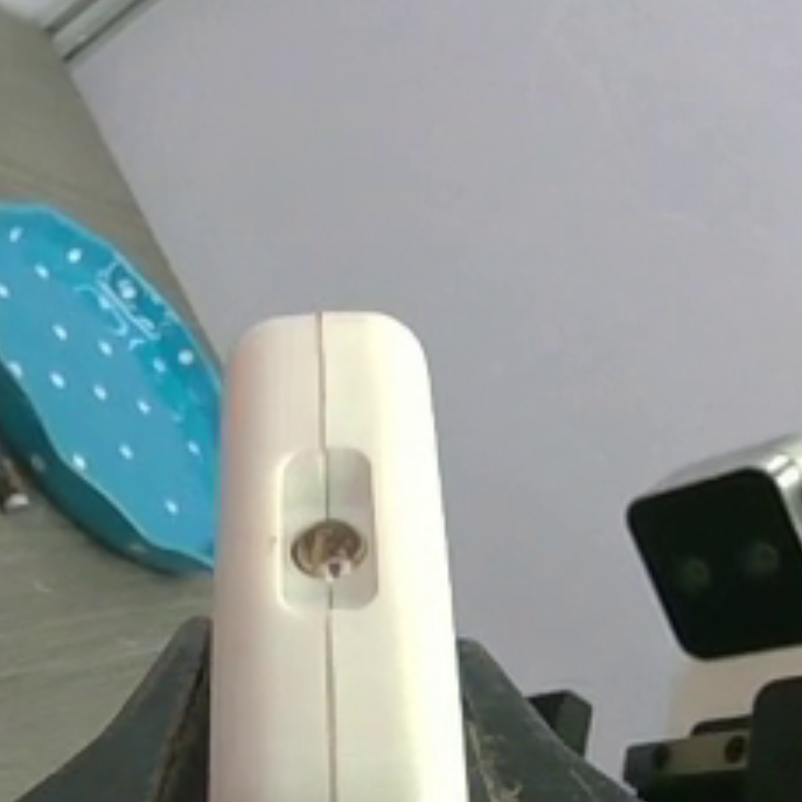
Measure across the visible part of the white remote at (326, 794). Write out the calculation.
Real span: about 1.6 cm
Endpoints: (211, 794), (464, 794)
Span in pixels = 464 - 211 = 253 px
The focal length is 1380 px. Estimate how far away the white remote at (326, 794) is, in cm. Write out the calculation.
Distance = focal length * real span / span in pixels = 1380 * 1.6 / 253 = 8.7 cm
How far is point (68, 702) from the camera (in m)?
0.502
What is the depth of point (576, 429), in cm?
77.9
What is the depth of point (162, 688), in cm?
13.2
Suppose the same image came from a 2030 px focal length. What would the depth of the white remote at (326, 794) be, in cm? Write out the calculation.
Distance = focal length * real span / span in pixels = 2030 * 1.6 / 253 = 12.8 cm
